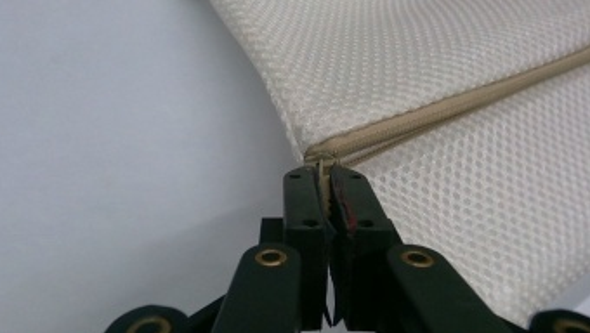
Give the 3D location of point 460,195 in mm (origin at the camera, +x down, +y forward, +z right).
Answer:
(10, 131, 57)

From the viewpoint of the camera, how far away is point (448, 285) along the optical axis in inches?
2.53

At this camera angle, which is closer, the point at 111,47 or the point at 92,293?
the point at 92,293

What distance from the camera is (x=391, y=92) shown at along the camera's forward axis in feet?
0.466

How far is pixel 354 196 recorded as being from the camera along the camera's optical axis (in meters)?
0.089

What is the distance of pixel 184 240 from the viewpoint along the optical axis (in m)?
0.132

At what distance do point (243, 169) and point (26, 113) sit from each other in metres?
0.089

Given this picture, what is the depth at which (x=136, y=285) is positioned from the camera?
0.120 metres

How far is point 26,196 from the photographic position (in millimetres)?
128

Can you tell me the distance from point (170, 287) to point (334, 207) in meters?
0.066

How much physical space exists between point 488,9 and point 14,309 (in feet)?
0.783

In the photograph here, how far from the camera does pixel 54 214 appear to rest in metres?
0.127

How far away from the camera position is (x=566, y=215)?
0.145 metres

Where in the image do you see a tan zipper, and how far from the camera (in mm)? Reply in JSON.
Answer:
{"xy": [472, 99], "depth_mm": 155}

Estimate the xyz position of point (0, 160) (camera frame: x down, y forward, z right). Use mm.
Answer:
(-2, 133, -108)

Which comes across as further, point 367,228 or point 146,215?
point 146,215

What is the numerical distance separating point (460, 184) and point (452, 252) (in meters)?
0.026
